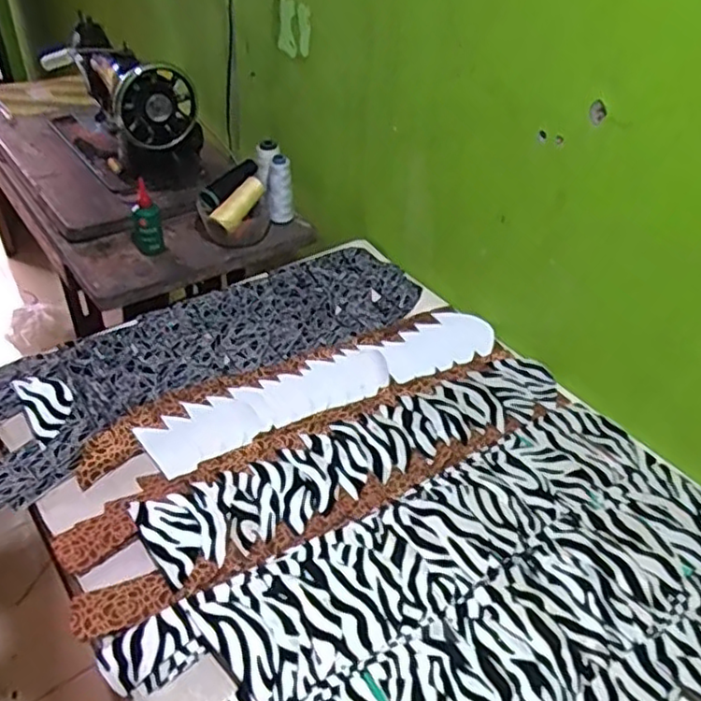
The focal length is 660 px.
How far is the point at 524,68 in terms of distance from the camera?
750 millimetres

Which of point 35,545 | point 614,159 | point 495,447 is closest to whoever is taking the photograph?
point 614,159

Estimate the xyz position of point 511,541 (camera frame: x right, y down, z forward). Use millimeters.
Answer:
(162, 192, 666)

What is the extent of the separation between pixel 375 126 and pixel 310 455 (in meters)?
0.55

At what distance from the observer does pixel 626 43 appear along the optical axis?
640mm

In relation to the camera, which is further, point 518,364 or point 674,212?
point 518,364

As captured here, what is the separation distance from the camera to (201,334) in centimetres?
90.4

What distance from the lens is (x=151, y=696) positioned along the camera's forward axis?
1.807ft

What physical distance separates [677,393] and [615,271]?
0.507 feet

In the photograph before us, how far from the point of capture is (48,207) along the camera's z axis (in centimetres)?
114.0

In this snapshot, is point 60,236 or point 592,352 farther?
point 60,236

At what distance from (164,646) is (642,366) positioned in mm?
584

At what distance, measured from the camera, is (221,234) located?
3.688 ft

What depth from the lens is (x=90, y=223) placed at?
1128 mm

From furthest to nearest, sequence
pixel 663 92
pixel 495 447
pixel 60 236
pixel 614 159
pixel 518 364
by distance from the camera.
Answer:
1. pixel 60 236
2. pixel 518 364
3. pixel 495 447
4. pixel 614 159
5. pixel 663 92

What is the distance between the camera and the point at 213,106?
1.32m

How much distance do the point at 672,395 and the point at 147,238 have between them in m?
0.79

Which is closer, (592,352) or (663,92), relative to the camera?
(663,92)

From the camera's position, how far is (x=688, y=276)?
26.84 inches

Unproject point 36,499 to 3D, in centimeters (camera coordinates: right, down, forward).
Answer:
(-33.2, 15.8, 69.9)

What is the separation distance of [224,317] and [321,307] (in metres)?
0.14

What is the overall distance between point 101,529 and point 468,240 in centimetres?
59.5

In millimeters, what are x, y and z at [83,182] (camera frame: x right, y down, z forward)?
(-526, -330, 1302)
